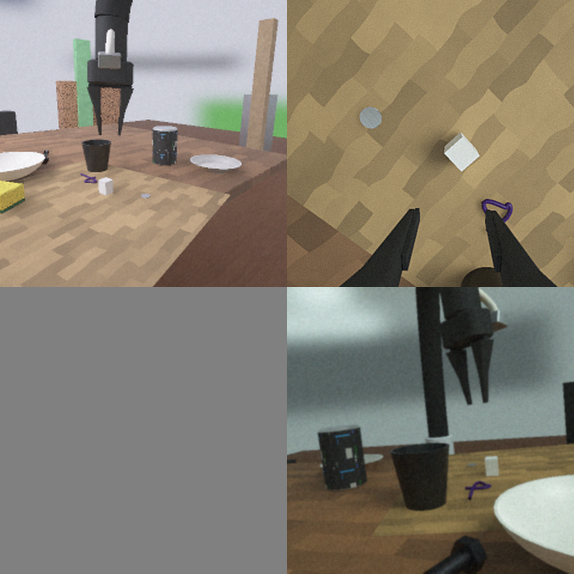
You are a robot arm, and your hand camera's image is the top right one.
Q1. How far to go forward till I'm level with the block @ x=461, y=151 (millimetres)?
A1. Something like 96 millimetres.

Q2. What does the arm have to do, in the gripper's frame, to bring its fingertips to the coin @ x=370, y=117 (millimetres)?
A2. The move is 77 millimetres left, 33 millimetres up and 122 millimetres forward.

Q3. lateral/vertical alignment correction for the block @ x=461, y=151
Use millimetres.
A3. Translate 6 millimetres right and 7 millimetres up.

